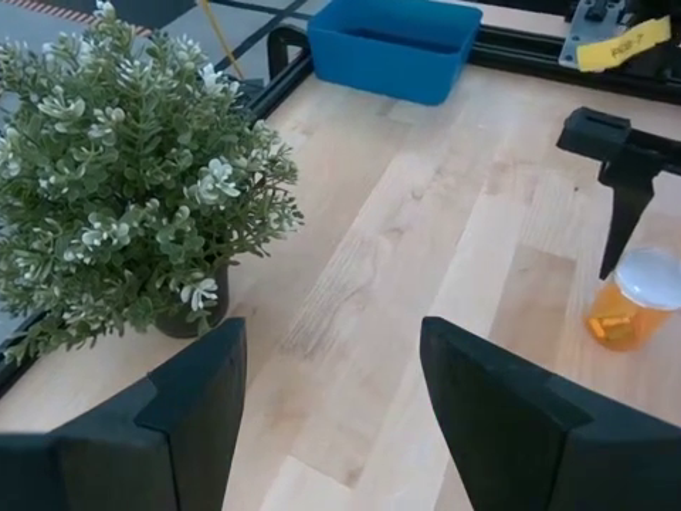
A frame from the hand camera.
Query: To push the white cap seen at (654, 277) off the nearer of the photo's left and right edges, which side of it do I poke, left or right?
[A] right
[B] left
Result: [B]
Query: Suppose the gripper picks items starting from the bottom of the frame and working up. Which of the white cap seen at (654, 277) or the plant seen at (128, 182) does it pick first?
[A] the white cap
[B] the plant
Result: [A]
Query: If the white cap seen at (654, 277) were packed so it is in the same image column as the plant seen at (128, 182), would that mean pushing it right?
[A] no
[B] yes
Result: [A]
Query: If the image is split into two equal columns numbered 0 and 1 from the left, which holds the plant seen at (128, 182), column 1 or column 0?
[A] column 1
[B] column 0
Result: [B]
